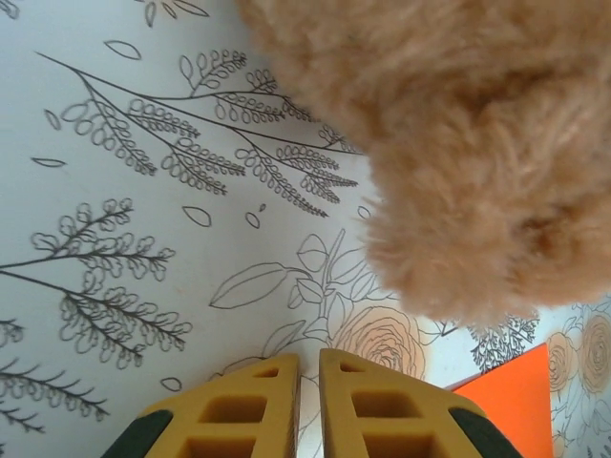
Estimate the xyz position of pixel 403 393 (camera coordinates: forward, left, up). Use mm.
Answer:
(70, -19, -31)

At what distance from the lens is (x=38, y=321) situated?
0.069 metres

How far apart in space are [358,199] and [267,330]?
0.145ft

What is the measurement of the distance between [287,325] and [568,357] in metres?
0.151

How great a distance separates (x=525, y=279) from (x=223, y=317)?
2.43 inches

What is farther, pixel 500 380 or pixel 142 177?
pixel 500 380

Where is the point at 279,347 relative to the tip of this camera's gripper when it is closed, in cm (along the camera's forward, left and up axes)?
(0.1, 0.7, 0.5)

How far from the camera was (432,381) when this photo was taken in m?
0.124

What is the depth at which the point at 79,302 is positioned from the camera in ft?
0.236

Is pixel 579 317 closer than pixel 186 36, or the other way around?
pixel 186 36

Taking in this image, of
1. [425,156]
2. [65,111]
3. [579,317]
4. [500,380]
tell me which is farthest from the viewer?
[579,317]

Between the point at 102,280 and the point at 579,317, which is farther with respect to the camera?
the point at 579,317

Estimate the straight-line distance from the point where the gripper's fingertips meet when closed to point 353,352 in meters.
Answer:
0.018

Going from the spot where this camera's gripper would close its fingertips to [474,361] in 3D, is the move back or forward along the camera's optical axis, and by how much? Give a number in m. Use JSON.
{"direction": "forward", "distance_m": 0.041}

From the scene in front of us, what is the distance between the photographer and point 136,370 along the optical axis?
0.077 meters

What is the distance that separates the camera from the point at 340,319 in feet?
0.341

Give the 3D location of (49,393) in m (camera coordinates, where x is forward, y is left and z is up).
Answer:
(0.069, 0.047, -0.031)

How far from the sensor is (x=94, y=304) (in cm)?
7.3

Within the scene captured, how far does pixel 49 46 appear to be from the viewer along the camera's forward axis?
0.229 ft

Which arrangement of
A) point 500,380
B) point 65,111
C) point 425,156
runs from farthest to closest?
point 500,380
point 65,111
point 425,156

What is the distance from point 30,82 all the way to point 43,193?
2.0 cm

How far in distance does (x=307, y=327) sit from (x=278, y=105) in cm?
5.8

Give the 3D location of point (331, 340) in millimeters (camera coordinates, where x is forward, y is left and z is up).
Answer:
(103, -8, -30)

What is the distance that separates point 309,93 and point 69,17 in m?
0.049

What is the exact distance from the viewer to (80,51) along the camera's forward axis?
0.072 meters

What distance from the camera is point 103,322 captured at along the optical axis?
7.4cm

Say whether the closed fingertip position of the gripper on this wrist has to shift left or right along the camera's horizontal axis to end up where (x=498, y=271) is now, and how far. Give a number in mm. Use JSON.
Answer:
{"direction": "right", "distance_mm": 26}
